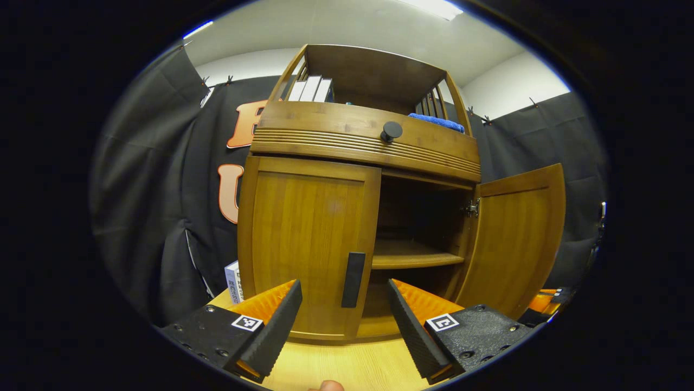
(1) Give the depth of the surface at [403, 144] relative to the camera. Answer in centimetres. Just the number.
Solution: 35
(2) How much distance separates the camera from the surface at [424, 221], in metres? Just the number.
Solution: 0.62
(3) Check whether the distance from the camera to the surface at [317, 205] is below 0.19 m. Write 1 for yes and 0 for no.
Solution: 0
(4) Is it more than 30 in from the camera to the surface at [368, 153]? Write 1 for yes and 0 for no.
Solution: 0
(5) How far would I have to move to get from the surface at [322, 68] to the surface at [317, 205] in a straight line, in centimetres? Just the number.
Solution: 70
